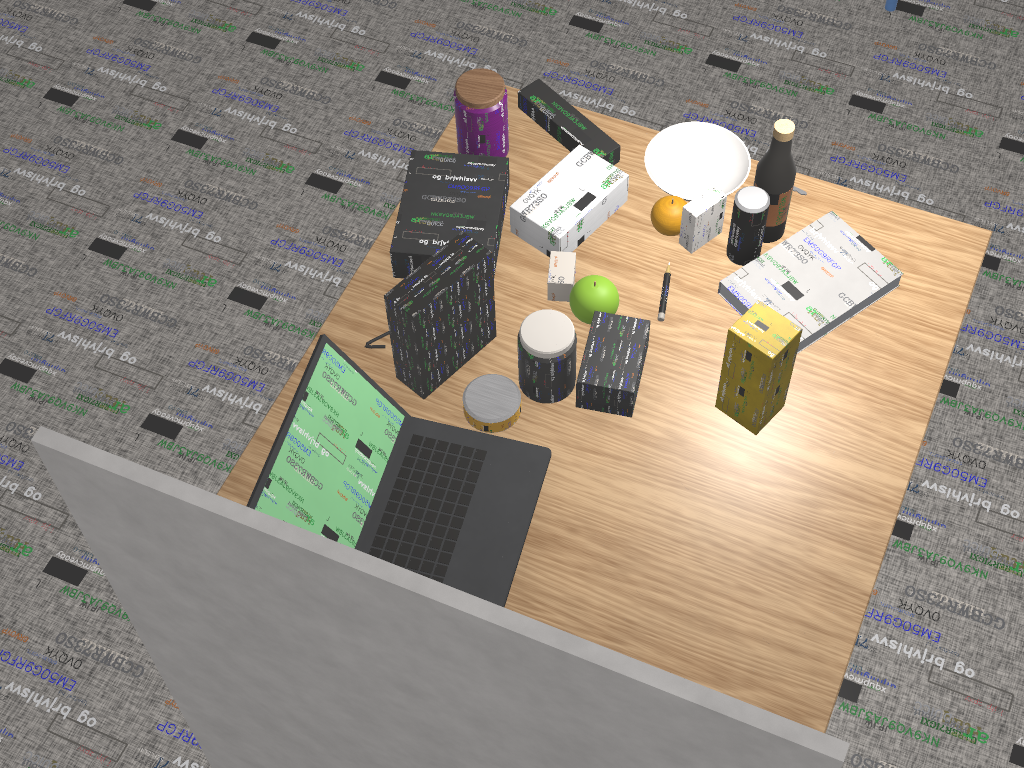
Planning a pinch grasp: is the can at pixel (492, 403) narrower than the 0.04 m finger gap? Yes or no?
No.

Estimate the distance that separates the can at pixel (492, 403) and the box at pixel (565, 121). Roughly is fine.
~0.6 m.

